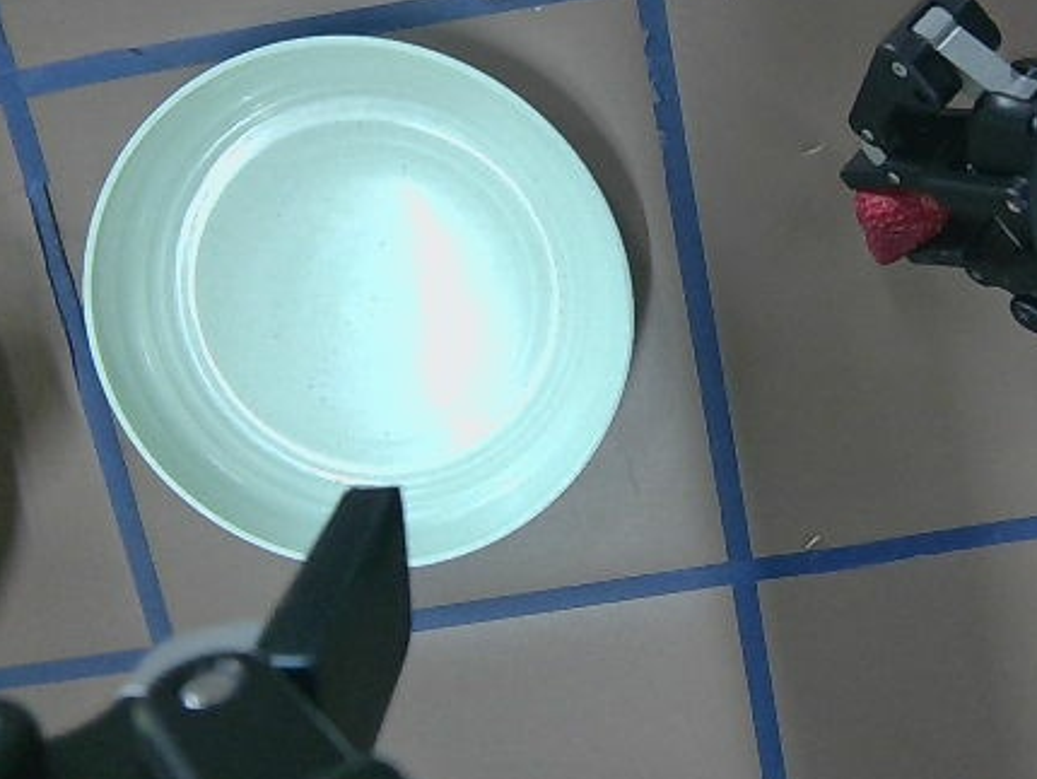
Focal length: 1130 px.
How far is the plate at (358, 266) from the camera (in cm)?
40.9
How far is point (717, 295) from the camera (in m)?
0.430
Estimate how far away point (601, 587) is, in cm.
45.6
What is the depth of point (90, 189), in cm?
42.3
